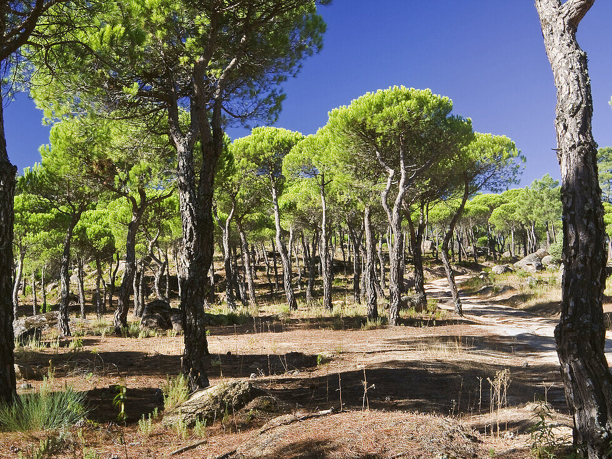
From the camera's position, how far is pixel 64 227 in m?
21.5

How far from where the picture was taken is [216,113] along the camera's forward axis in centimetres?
695

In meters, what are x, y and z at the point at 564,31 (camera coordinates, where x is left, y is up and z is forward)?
(-2.41, 1.84, 3.66)

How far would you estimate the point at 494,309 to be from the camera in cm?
1983

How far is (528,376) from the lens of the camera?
7070 mm

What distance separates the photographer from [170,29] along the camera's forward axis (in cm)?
741

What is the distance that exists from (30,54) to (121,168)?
722cm

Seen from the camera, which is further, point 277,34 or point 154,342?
point 154,342

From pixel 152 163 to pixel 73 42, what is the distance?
20.0 ft

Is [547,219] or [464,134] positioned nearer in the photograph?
[464,134]

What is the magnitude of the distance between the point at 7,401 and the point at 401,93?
14357 mm

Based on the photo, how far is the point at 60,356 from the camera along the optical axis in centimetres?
863

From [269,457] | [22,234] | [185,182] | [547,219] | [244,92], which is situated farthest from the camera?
[547,219]

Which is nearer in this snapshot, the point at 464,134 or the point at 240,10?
the point at 240,10

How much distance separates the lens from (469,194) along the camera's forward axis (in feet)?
58.6

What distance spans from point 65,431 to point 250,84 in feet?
26.2

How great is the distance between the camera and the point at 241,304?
26.6 meters

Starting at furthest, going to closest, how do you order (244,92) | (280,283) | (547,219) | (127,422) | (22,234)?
(547,219)
(280,283)
(22,234)
(244,92)
(127,422)

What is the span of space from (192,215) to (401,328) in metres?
9.54

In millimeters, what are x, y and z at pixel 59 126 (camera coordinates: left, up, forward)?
(8609, 3614, 13175)

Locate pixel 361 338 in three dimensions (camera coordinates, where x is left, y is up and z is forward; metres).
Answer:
(-1.60, -3.18, 11.28)

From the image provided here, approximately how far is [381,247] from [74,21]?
24.7 m

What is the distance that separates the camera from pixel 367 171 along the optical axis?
16.8 meters
